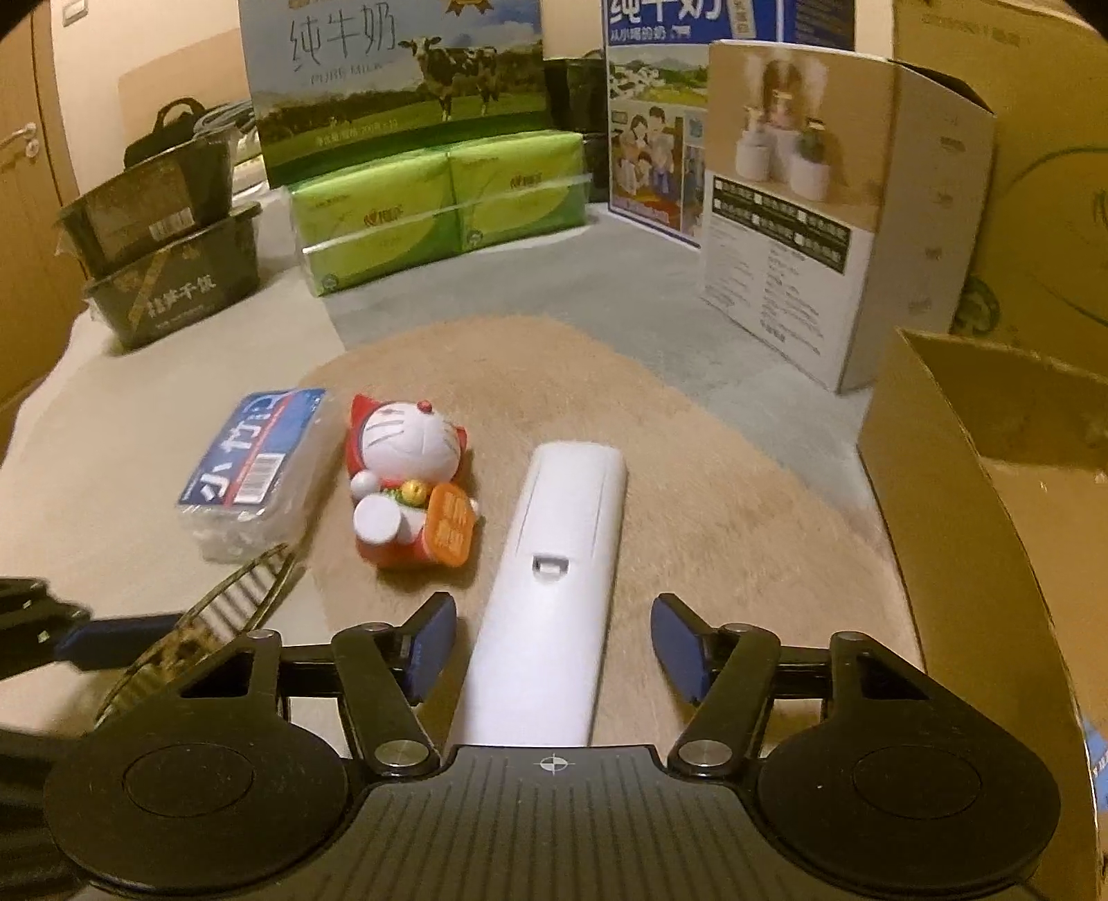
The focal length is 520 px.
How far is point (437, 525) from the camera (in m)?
0.170
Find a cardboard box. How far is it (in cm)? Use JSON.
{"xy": [848, 167], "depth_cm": 17.7}
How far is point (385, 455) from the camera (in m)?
0.172
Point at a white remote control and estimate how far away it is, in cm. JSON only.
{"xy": [528, 689], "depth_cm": 13.7}
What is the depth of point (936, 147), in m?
0.159
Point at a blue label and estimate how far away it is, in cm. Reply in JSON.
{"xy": [244, 461], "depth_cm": 18.5}
